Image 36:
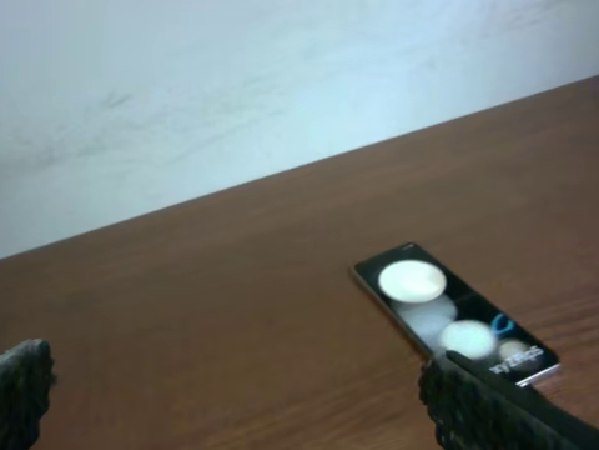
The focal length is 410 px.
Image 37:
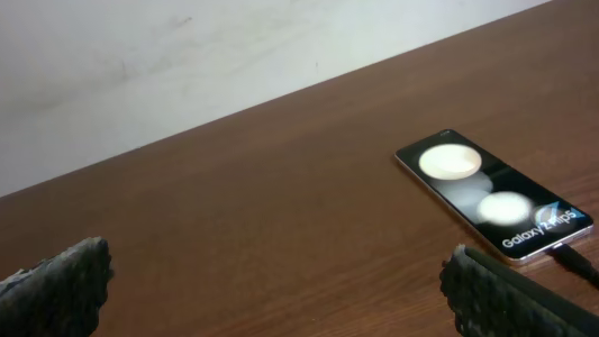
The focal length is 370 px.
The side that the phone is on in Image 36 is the right.
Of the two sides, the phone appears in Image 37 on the right.
